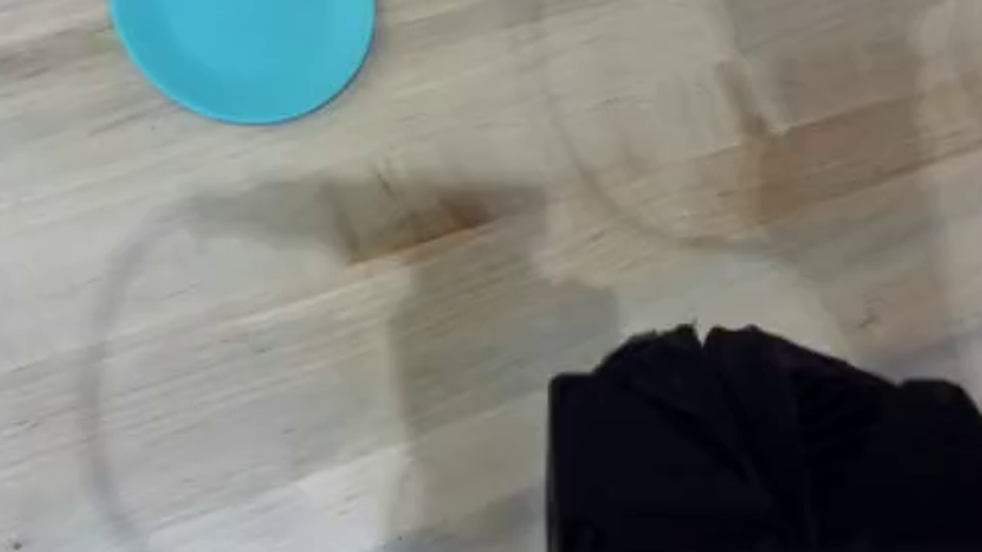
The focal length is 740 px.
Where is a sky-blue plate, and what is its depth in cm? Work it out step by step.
Pixel: (241, 15)
Edges: (112, 22), (374, 22)
Apparent size = 374 - 112 = 262 px
Actual size: about 11.5 cm
Distance = focal length * actual size / apparent size = 740 * 11.5 / 262 = 32.5 cm
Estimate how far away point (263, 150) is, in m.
0.35
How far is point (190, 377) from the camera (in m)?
0.34
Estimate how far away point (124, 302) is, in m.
0.34
